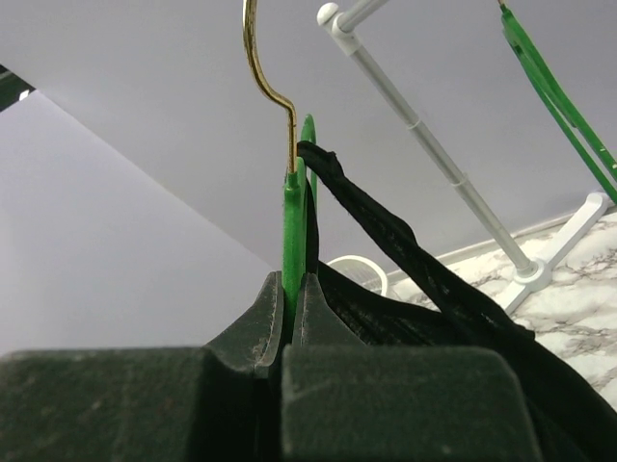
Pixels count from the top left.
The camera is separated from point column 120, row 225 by 90.6 centimeters.
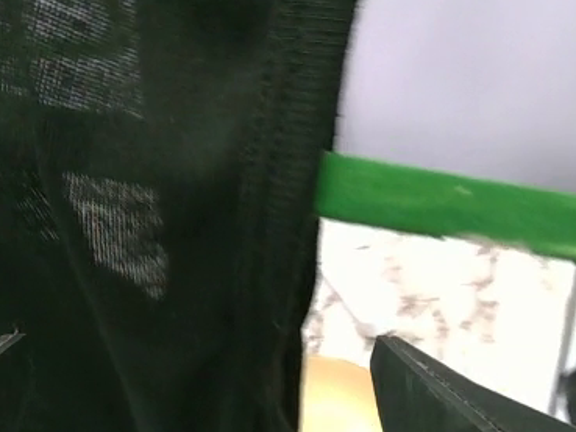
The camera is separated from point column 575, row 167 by 65.6 centimeters.
